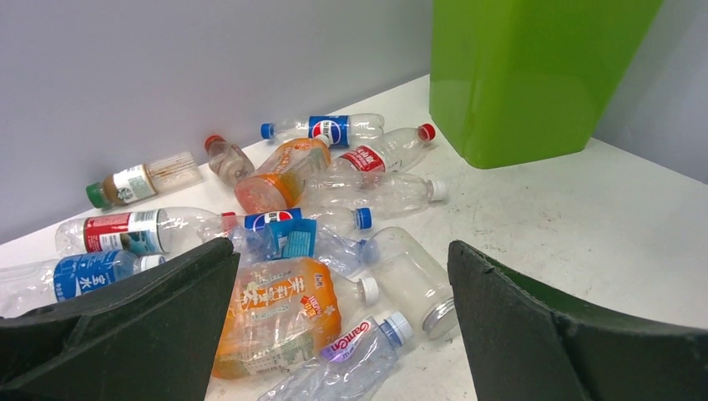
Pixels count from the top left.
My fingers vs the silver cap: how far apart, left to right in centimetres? right by 9.4
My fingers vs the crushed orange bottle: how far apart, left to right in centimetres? left by 6.8
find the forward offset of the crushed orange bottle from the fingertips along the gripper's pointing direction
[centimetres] 5.7
